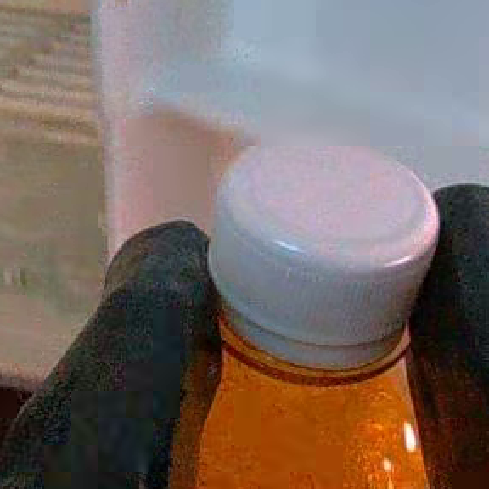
> Grasp planning: width of the white cap?
Options: 1.9 in | 1.0 in
1.0 in
